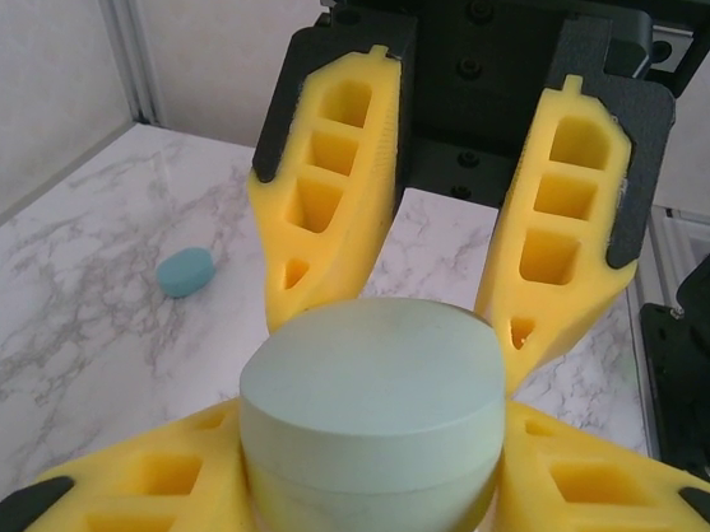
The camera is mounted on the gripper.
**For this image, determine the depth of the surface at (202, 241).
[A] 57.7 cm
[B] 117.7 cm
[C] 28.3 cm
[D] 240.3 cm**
A

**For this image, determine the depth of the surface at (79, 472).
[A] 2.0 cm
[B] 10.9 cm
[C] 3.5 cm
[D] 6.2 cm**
D

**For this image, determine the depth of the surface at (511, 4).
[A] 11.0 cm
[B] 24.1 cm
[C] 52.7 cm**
A

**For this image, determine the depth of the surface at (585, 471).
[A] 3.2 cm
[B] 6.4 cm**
B

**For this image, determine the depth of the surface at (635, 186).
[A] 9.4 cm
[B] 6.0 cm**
A

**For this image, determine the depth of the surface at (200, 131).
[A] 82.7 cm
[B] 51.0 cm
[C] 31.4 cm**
A

